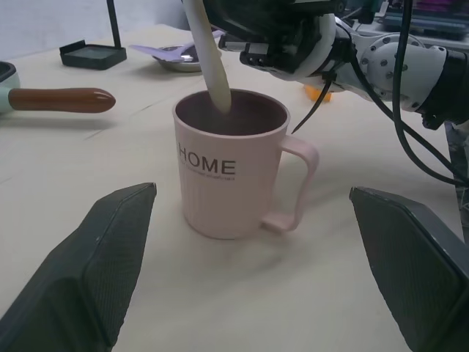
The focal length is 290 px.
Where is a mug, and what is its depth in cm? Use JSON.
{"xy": [230, 152], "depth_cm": 18.1}
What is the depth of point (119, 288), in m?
0.07
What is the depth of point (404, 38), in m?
0.22
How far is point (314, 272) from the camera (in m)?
0.22
